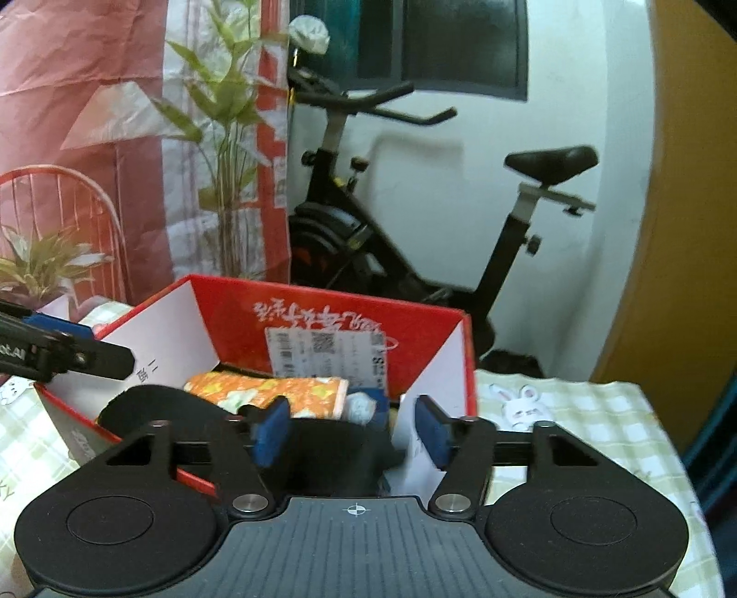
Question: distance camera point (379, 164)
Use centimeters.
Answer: Roughly 114.7 cm.

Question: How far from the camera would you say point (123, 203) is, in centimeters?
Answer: Roughly 52.7 cm.

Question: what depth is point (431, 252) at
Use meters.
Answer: Roughly 1.178 m.

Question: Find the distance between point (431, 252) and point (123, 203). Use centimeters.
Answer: Roughly 97.2 cm.

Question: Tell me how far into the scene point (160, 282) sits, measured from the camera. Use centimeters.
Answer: Roughly 66.9 cm.

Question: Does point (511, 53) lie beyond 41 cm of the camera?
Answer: Yep.

